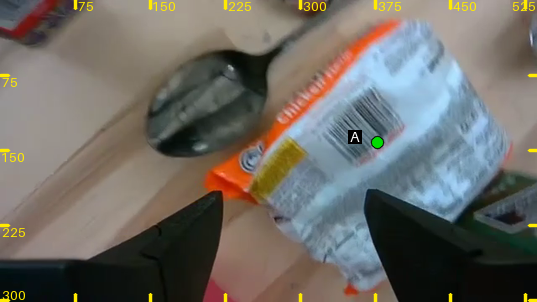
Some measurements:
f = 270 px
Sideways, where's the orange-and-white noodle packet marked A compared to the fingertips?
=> 1.5 inches right
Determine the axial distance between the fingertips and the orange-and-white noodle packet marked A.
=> About 0.8 inches
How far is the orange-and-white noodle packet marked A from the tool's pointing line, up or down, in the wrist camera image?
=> 0.7 inches up
